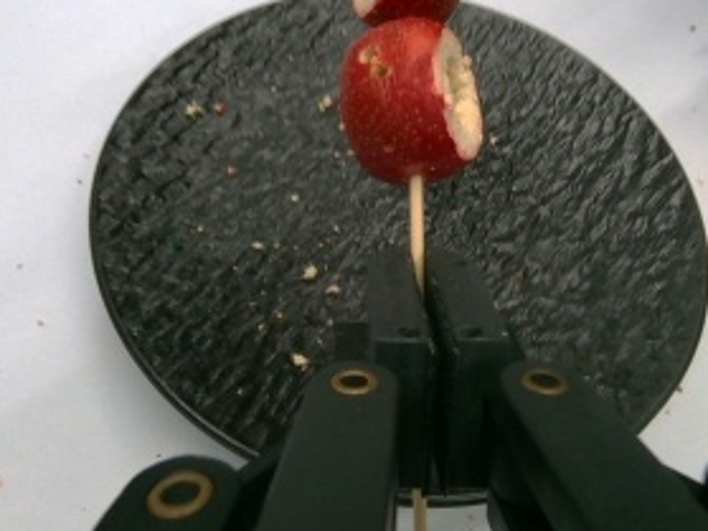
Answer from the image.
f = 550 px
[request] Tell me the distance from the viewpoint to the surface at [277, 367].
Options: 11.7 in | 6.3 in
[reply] 6.3 in
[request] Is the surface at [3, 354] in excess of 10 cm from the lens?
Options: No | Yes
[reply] Yes
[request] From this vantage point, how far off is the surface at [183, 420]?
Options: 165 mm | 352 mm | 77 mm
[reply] 165 mm
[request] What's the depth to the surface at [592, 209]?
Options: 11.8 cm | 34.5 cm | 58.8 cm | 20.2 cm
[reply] 20.2 cm
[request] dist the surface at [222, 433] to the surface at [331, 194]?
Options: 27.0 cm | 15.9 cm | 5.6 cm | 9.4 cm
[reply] 9.4 cm
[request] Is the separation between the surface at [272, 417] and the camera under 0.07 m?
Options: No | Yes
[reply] No
